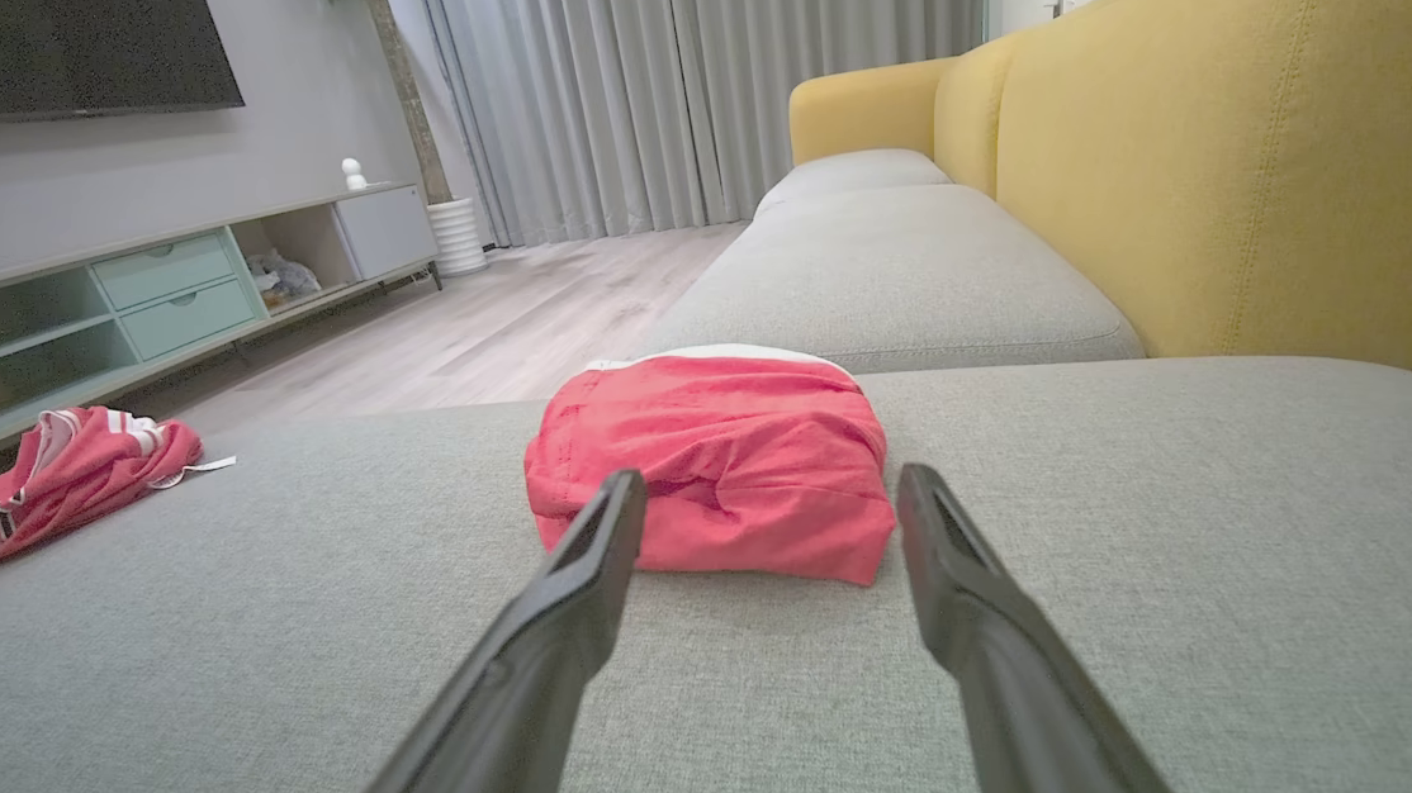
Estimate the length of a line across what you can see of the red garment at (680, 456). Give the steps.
Physical span ≈ 16.9 cm
Edge pixels: (530, 445), (881, 471)
Span in the image = sqrt((881 - 530)^2 + (471 - 445)^2) = 352 px
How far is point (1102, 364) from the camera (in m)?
0.448
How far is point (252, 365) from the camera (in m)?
2.225
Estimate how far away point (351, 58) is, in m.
2.902
